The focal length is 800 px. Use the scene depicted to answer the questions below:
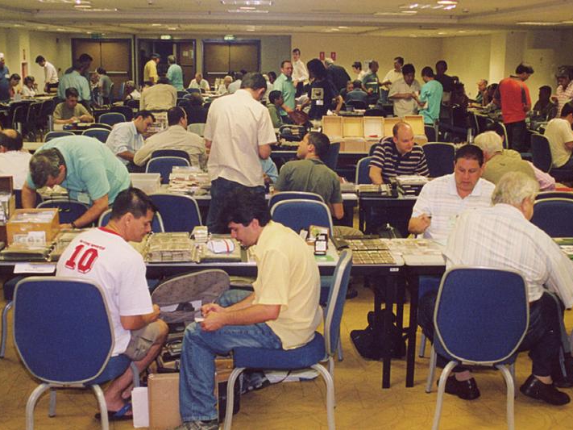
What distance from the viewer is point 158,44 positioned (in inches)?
1064

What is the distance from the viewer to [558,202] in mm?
5271

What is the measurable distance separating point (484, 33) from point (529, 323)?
699 inches

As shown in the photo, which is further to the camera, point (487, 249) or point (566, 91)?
point (566, 91)

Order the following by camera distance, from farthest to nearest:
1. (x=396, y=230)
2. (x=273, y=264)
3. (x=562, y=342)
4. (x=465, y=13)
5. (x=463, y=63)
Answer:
(x=463, y=63), (x=465, y=13), (x=396, y=230), (x=562, y=342), (x=273, y=264)

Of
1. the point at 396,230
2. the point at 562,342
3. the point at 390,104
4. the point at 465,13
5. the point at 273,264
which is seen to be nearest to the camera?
the point at 273,264

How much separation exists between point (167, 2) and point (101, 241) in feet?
28.6

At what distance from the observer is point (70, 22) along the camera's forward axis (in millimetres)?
15942

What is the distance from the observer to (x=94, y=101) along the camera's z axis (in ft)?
59.4

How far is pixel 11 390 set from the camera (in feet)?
14.9

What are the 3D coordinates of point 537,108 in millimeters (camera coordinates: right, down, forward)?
(4382, -1854, 13936)

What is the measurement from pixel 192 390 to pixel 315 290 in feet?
2.49

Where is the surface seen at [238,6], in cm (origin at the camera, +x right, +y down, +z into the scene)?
(-73, -319, 1217)

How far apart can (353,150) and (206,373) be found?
600 cm

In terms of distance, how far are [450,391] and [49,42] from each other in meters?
22.7

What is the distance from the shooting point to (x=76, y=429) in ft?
13.4

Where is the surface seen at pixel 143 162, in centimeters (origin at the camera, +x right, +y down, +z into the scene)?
(-140, -52, 781)

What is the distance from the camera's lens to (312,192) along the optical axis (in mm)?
5749

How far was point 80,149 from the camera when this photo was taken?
5247mm

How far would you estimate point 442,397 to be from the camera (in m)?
3.86

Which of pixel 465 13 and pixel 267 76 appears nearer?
pixel 465 13

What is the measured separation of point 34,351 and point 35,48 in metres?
21.5

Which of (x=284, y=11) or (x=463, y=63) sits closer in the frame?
(x=284, y=11)
